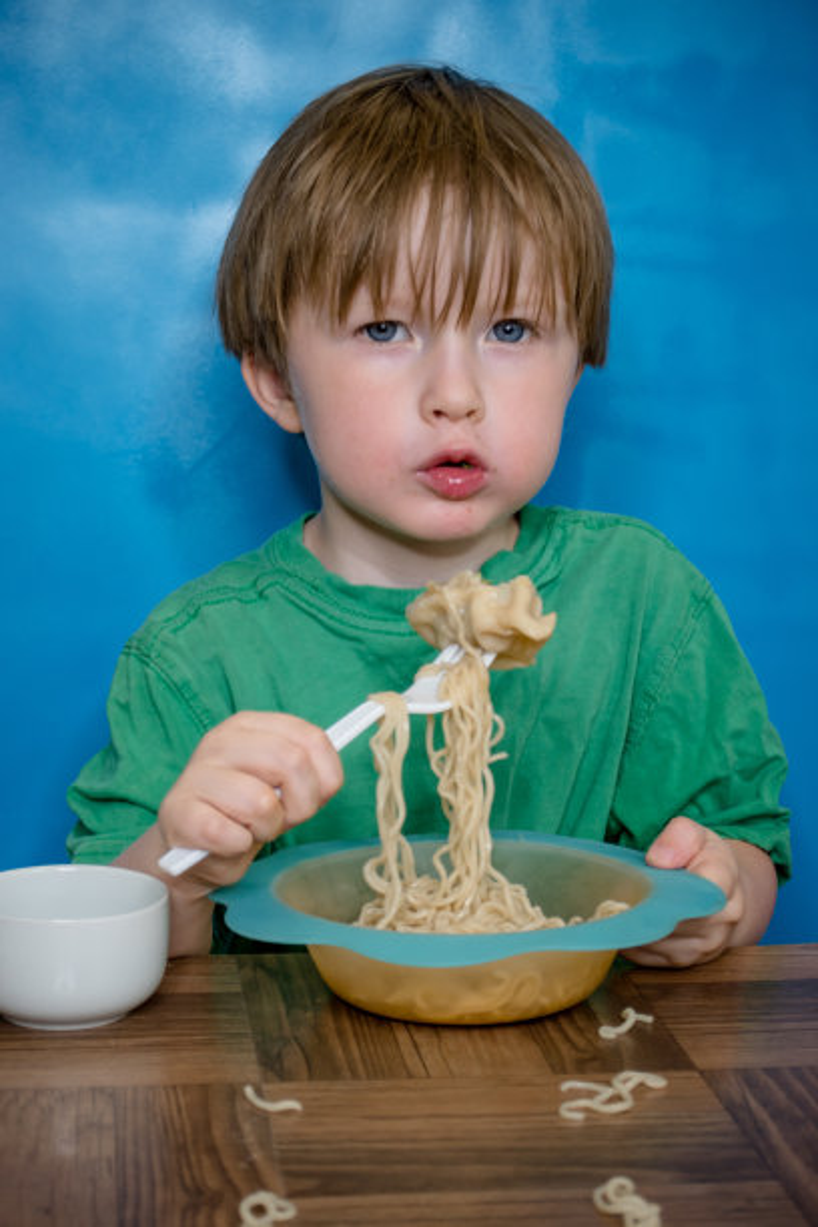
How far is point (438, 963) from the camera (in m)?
0.536
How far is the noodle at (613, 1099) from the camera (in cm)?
49.7
